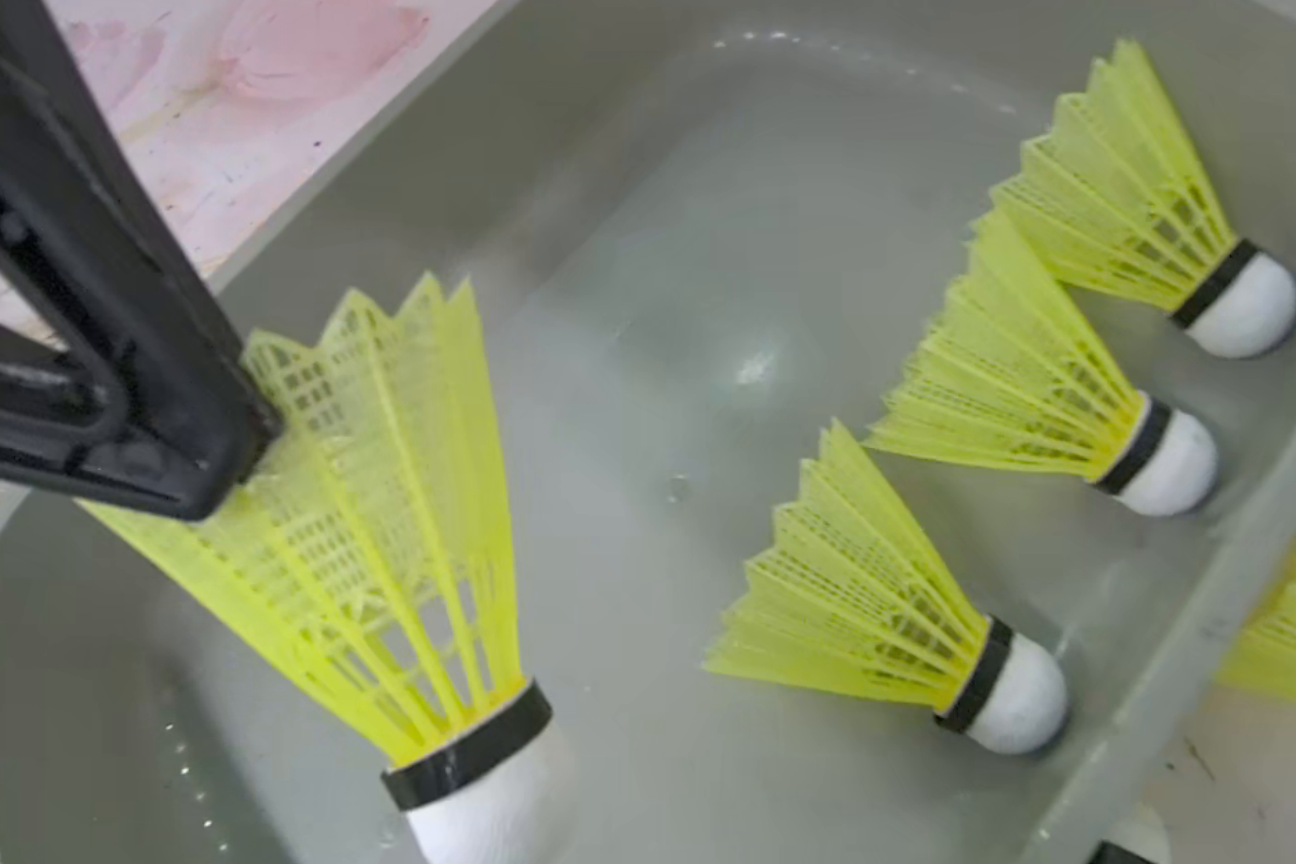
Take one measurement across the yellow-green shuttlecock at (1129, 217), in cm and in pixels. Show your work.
Real size ~ 7.5 cm
Edge pixels: (1056, 105), (1220, 356)
Apparent size = sqrt((1220 - 1056)**2 + (356 - 105)**2) = 300 px
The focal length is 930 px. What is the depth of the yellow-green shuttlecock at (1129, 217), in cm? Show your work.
Depth = focal length * real size / apparent size = 930 * 7.5 / 300 = 23.2 cm
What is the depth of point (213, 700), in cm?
28.2
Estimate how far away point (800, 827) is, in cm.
22.6
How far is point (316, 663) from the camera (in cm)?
12.8
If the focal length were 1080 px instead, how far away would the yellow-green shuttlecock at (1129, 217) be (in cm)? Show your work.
Depth = focal length * real size / apparent size = 1080 * 7.5 / 300 = 27.0 cm
